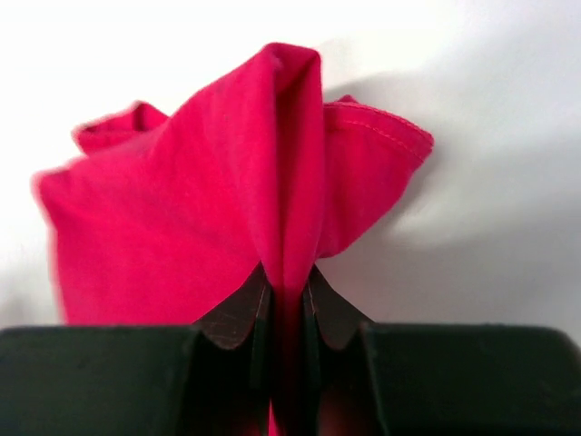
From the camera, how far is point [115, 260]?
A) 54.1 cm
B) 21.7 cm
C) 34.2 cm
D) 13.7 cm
B)
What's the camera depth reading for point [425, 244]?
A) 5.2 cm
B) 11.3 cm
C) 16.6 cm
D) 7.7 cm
C)
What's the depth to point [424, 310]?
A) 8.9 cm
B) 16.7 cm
B)
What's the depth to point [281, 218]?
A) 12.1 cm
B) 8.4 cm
A)
